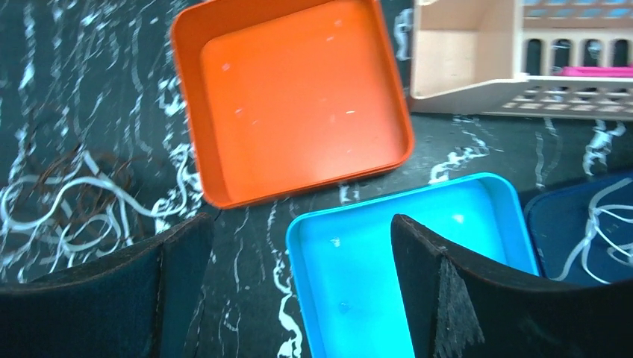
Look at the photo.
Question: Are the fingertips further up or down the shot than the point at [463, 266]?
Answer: In the shot, the fingertips appear further up.

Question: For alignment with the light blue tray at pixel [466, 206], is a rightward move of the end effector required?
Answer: yes

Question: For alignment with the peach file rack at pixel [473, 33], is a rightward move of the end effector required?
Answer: yes

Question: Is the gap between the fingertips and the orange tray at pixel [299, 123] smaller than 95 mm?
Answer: no

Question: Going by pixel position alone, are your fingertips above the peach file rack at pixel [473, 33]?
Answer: No.

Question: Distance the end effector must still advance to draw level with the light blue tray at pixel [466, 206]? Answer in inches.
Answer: The gripper's remaining advance to be level with the light blue tray at pixel [466, 206] is 3.6 in.

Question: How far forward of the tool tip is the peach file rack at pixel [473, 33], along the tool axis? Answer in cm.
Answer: Ignoring sideways offset, the peach file rack at pixel [473, 33] is ahead of the fingertips along the gripper's pointing direction by 21.9 cm.

